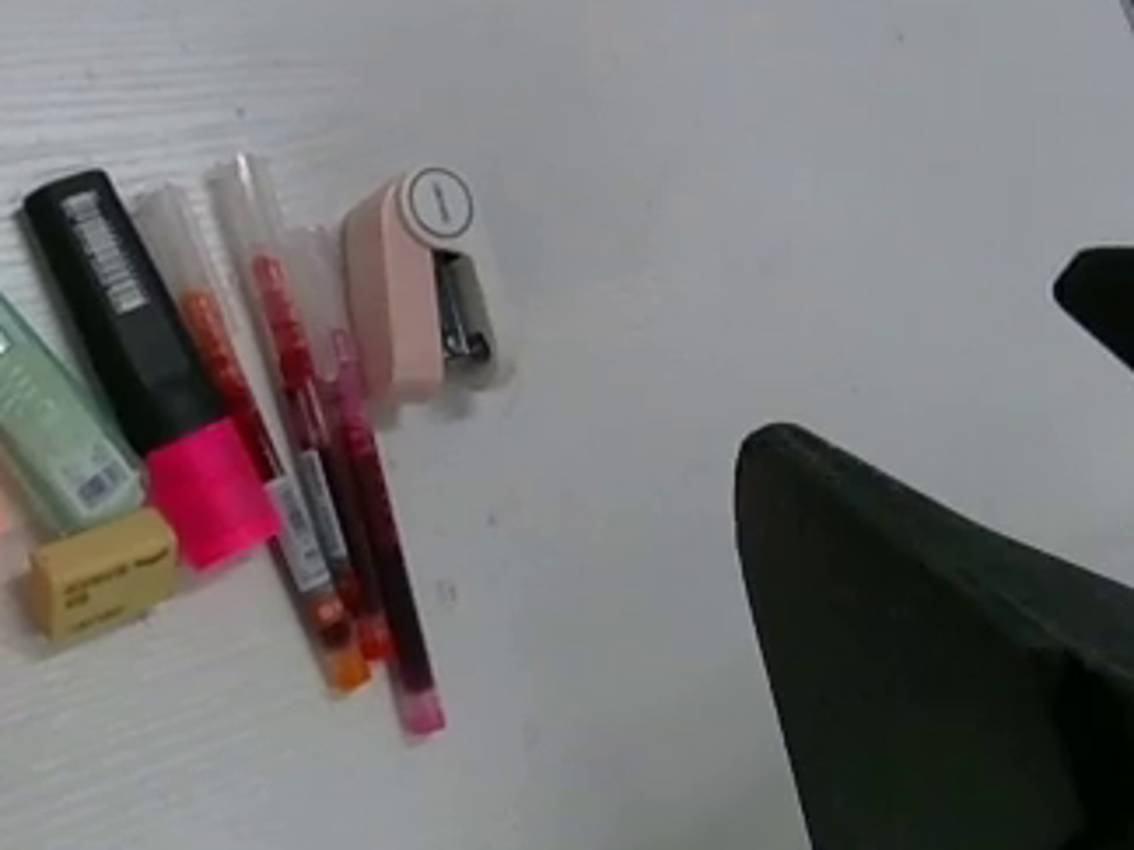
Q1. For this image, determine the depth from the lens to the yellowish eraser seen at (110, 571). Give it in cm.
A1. Along the camera's viewing axis, the yellowish eraser seen at (110, 571) is 31.6 centimeters out.

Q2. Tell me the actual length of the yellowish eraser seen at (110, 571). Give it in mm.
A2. The object referred to as the yellowish eraser seen at (110, 571) is roughly 36 millimeters long.

